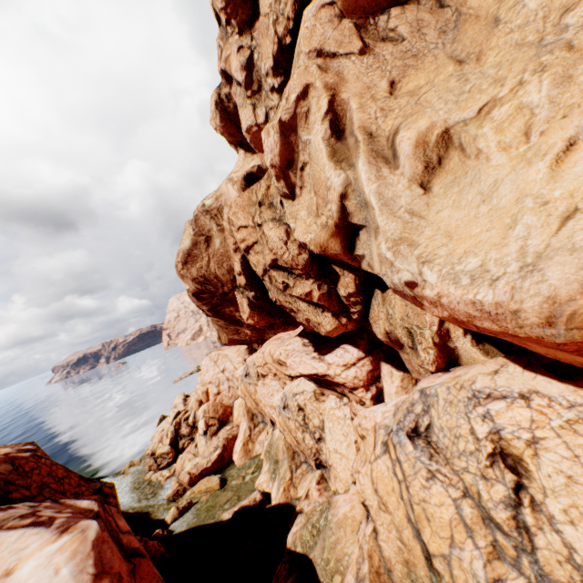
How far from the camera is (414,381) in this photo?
15328 millimetres

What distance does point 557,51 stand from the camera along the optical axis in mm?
6332

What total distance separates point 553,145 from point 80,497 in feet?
63.7

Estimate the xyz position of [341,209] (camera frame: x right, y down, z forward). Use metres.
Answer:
(1.53, -2.55, 9.00)

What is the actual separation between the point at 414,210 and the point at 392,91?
4.89 m

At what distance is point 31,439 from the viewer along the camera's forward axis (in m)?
76.0

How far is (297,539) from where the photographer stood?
13008mm

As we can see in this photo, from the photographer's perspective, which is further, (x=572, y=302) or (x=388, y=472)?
(x=388, y=472)

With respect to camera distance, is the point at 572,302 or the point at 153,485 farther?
the point at 153,485

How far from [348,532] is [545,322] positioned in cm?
1132

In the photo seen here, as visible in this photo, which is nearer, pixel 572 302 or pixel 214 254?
pixel 572 302

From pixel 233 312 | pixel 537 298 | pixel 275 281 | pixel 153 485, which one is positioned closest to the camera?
pixel 537 298

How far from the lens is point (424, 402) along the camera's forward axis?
915 centimetres

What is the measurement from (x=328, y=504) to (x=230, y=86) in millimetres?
25565

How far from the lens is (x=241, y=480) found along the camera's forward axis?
2723 cm

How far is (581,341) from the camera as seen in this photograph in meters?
4.39

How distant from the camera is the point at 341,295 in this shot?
12.3m

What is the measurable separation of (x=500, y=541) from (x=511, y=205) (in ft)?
23.3

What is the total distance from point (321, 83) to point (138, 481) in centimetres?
4278

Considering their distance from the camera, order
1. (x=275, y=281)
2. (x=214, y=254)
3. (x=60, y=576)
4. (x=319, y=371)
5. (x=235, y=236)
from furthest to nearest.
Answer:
(x=214, y=254)
(x=319, y=371)
(x=235, y=236)
(x=275, y=281)
(x=60, y=576)

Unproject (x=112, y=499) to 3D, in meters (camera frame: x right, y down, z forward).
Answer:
(-8.24, 9.58, 13.41)

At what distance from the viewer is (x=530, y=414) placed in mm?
6812

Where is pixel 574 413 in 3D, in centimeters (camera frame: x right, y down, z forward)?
(624, 268, 643)
